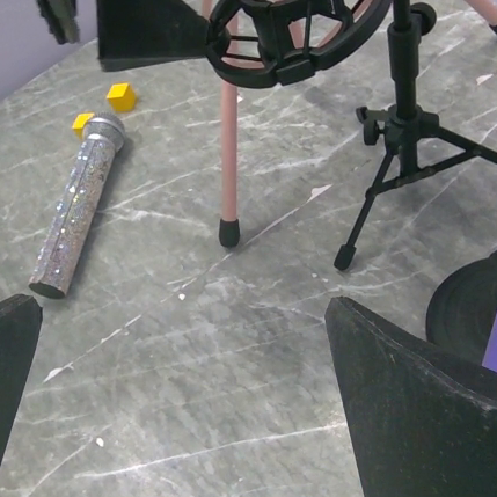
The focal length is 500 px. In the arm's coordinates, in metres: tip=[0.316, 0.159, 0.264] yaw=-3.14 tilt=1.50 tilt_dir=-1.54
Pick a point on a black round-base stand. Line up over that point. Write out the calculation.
Black round-base stand: at (461, 314)
Going straight down, the gripper lands at: (318, 477)
Error right in the image ≈ 0.116 m
Error up in the image ≈ 0.098 m
Image right, in the arm's axes = (cos(yaw), sin(yaw)) = (cos(-3.14), sin(-3.14)) = (-1.000, -0.002)
Image up, in the arm's axes = (-sin(yaw), cos(yaw)) = (0.002, -1.000)
Move = error right × image right + error up × image up = 0.116 × (-1.000, -0.002) + 0.098 × (0.002, -1.000) = (-0.116, -0.098) m
New position = tip + move = (0.316, 0.159) + (-0.116, -0.098) = (0.200, 0.061) m
Length of the move = √((-0.116)² + (-0.098)²) = 0.152 m
Lined up to begin with (within 0.02 m)? 0.152 ≥ 0.02, so no
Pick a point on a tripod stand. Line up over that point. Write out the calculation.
Tripod stand: at (406, 124)
Going straight down, the gripper lands at: (318, 477)
Error right in the image ≈ 0.108 m
Error up in the image ≈ 0.223 m
Image right, in the arm's axes = (cos(yaw), sin(yaw)) = (cos(-3.14), sin(-3.14)) = (-1.000, -0.002)
Image up, in the arm's axes = (-sin(yaw), cos(yaw)) = (0.002, -1.000)
Move = error right × image right + error up × image up = 0.108 × (-1.000, -0.002) + 0.223 × (0.002, -1.000) = (-0.108, -0.223) m
New position = tip + move = (0.316, 0.159) + (-0.108, -0.223) = (0.208, -0.064) m
Length of the move = √((-0.108)² + (-0.223)²) = 0.248 m
Lined up to begin with (within 0.02 m)? 0.248 ≥ 0.02, so no
